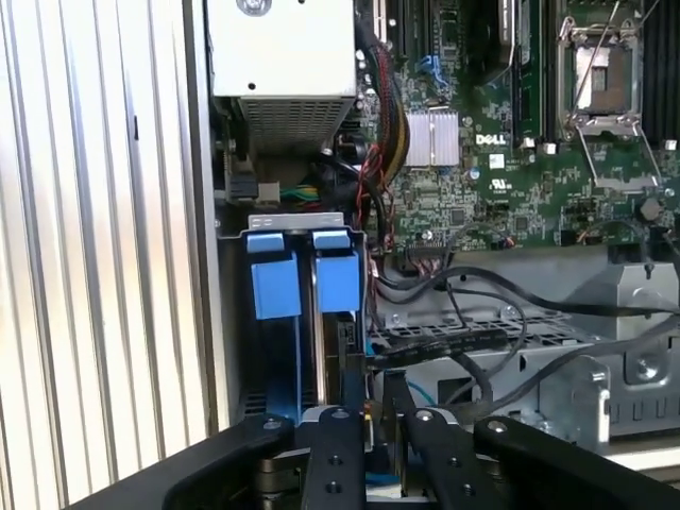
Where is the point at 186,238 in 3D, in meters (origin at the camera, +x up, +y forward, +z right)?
(0.018, 0.345, -0.125)

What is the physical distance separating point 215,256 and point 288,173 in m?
0.162

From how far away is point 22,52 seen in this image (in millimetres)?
312

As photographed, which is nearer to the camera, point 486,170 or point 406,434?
point 406,434

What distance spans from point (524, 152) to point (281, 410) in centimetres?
28.1

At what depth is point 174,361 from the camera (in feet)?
1.139

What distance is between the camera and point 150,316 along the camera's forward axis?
34.1cm

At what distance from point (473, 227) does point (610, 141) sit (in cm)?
14.7

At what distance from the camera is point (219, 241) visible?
7.16 inches

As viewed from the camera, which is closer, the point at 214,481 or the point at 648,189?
the point at 214,481

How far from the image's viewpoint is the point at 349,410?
0.109m

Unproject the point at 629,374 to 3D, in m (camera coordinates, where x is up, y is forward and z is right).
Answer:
(-0.080, 0.292, 0.204)

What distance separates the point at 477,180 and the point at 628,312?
0.479 feet

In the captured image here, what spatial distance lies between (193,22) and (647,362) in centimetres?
34.7

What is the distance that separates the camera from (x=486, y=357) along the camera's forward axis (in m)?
0.276

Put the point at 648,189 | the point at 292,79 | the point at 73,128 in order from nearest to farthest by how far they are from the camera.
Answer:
the point at 292,79 → the point at 73,128 → the point at 648,189

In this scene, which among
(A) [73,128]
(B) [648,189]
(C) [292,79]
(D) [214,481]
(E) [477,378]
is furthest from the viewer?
(B) [648,189]

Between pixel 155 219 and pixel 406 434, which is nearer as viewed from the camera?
pixel 406 434

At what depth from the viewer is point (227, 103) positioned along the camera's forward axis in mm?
188

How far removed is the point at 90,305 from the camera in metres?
0.331

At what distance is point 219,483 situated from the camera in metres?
0.088

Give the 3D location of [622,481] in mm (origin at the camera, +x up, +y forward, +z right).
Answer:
(-42, 79, 53)

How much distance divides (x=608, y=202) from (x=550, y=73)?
0.123 meters
